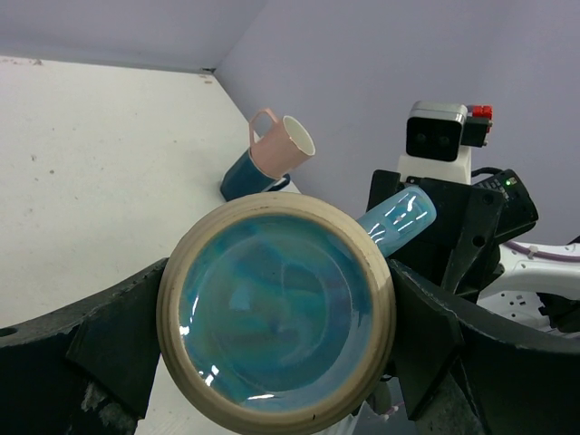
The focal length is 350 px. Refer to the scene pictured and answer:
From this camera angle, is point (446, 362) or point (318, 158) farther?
point (318, 158)

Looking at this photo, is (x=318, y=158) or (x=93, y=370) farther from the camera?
(x=318, y=158)

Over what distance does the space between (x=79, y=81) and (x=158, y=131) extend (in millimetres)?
147

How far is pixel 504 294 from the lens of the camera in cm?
54.0

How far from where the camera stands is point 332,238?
120 millimetres

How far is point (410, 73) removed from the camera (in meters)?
0.78

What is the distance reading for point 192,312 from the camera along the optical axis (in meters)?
0.12

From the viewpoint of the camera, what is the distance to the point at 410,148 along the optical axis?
292 mm

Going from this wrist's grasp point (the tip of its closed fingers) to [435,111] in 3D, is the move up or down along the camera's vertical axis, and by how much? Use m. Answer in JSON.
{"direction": "up", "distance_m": 0.108}

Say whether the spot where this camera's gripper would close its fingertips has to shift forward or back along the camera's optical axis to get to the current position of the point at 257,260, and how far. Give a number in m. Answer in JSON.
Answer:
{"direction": "back", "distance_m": 0.025}

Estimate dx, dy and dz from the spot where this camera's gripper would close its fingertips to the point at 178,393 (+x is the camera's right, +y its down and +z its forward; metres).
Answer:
(-0.136, 0.189, 0.284)

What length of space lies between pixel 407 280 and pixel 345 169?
82.1 centimetres

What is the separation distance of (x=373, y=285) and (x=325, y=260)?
0.060ft

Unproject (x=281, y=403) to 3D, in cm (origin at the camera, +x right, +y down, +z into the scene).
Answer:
(-0.5, 5.9, 11.4)

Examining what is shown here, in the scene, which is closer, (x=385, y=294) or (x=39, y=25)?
(x=385, y=294)

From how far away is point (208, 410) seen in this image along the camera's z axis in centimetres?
11.1

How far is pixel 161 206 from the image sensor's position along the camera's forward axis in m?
0.57

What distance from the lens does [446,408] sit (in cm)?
7.9

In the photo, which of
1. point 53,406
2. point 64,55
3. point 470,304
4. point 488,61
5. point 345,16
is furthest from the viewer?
point 345,16

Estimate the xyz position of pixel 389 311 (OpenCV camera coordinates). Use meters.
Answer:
(0.031, 0.030, 0.115)

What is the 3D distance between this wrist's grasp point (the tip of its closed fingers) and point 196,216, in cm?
49.3

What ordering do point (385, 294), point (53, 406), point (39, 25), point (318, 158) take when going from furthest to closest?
point (318, 158) → point (39, 25) → point (385, 294) → point (53, 406)

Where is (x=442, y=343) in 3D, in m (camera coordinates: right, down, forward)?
(0.033, 0.028, 0.080)

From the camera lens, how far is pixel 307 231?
4.76 inches

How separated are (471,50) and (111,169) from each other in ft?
2.38

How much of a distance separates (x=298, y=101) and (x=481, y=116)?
0.69 metres

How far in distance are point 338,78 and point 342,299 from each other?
82.7cm
